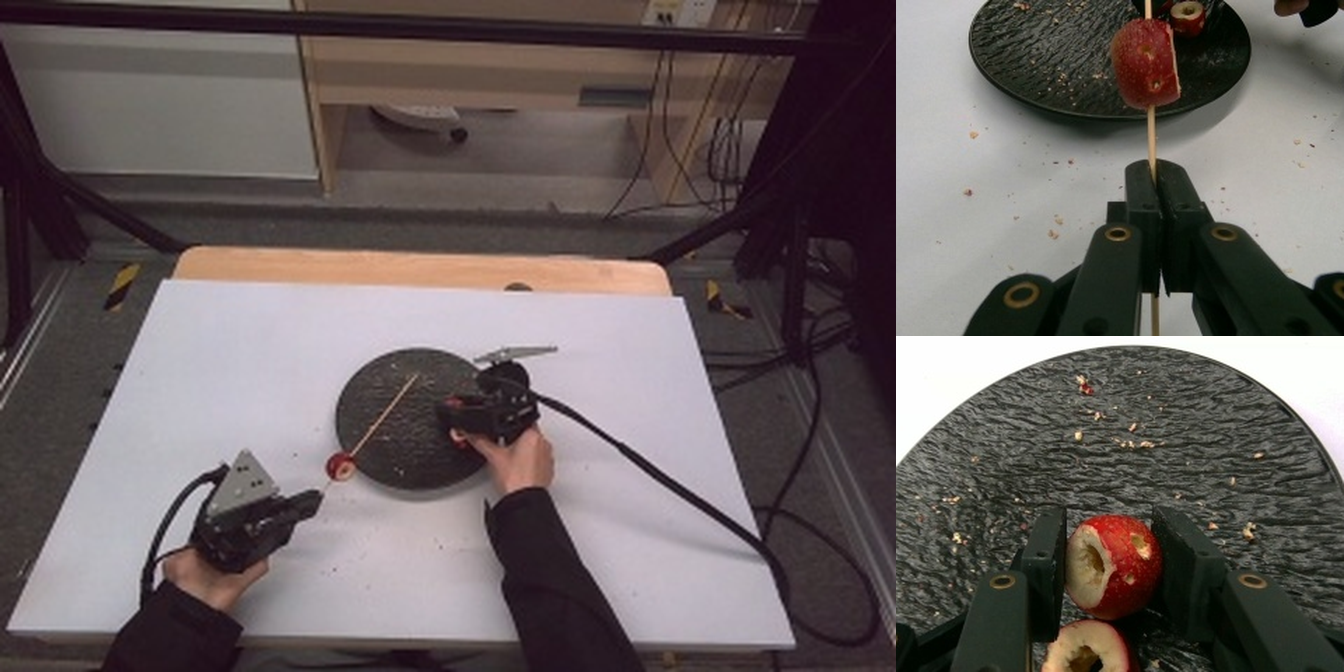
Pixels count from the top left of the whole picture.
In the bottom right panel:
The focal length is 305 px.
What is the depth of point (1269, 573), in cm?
9.3
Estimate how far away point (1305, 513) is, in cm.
9.5
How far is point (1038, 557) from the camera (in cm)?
6.8
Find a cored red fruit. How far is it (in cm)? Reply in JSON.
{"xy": [1113, 563], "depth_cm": 7.6}
